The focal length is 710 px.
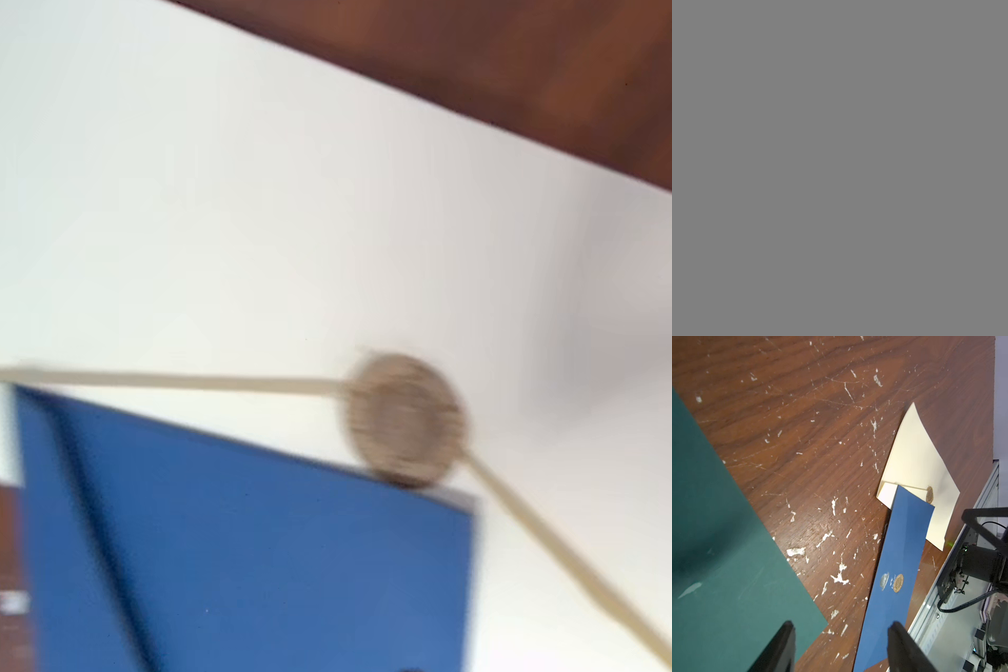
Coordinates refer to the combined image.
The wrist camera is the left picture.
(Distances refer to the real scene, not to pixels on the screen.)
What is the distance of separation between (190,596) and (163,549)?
0.040 ft

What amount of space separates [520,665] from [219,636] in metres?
0.074

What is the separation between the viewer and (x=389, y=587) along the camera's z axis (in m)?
0.154

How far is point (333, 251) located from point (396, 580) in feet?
0.213

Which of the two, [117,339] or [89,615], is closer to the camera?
[117,339]

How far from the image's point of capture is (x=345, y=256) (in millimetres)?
145

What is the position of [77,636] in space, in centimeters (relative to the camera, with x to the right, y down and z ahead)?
(-6.1, 7.1, 21.0)

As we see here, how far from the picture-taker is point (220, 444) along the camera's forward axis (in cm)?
17.1

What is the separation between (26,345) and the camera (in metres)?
0.199

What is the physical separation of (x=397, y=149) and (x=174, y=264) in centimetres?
5.9

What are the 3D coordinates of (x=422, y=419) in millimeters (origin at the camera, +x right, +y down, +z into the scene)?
(18, 15, 142)

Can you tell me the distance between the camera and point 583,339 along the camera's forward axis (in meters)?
0.121

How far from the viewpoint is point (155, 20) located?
6.24 inches

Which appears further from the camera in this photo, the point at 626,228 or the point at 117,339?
the point at 117,339

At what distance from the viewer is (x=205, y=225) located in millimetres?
162

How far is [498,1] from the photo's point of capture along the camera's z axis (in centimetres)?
11.8

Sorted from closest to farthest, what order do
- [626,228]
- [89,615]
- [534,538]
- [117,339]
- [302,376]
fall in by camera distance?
[626,228]
[534,538]
[302,376]
[117,339]
[89,615]
